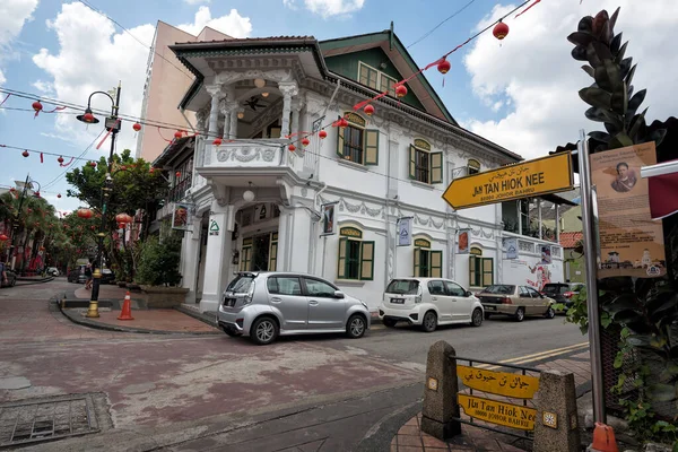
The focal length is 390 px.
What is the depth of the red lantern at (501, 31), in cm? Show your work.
Edge pixels: (501, 21), (501, 40)
Real size ≈ 28.2 cm
Apparent size = 40 - 21 = 19 px
Distance from the camera = focal length × real size / apparent size = 390 × 28.2 / 19 = 578.8 cm
